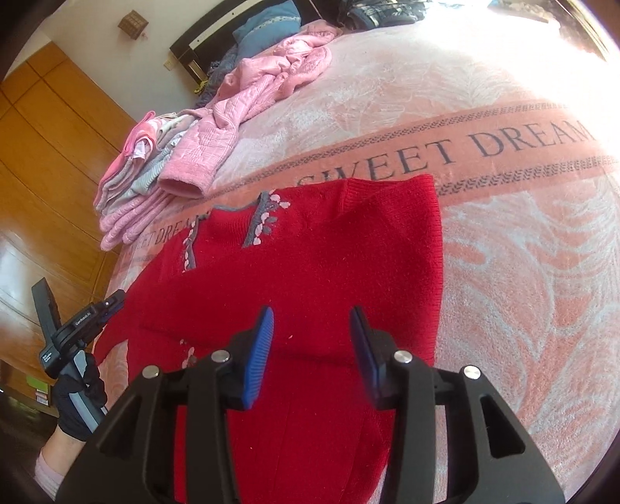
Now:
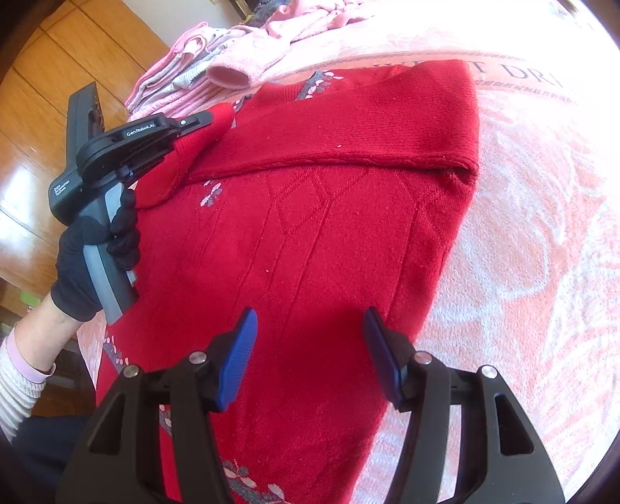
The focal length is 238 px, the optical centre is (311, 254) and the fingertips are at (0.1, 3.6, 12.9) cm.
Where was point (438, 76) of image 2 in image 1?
[393, 215]
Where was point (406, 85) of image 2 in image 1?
[357, 233]
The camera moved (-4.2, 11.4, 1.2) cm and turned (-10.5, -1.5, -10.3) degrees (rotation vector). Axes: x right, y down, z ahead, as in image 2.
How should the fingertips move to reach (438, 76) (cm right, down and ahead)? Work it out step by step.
Match in image 1: (393, 215)
Lens distortion: too large to triangulate
Depth ≈ 14.6 cm
Right of the camera ≈ 11.4 cm
Down from the camera ≈ -16.0 cm
Offset = (right, down, depth) − fingertips = (11.4, -16.0, 14.6) − (0.1, 3.6, 12.9) = (11.3, -19.6, 1.7) cm
Between the fingers? no
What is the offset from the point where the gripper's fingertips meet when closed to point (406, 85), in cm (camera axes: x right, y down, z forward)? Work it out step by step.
Match in image 1: (357, 233)
Lens distortion: too large to triangulate
Depth ≈ 16.4 cm
Right of the camera ≈ 8.7 cm
Down from the camera ≈ -15.5 cm
Offset = (right, down, depth) − fingertips = (8.7, -15.5, 16.4) − (0.1, 3.6, 12.9) = (8.6, -19.1, 3.5) cm
Between the fingers? no
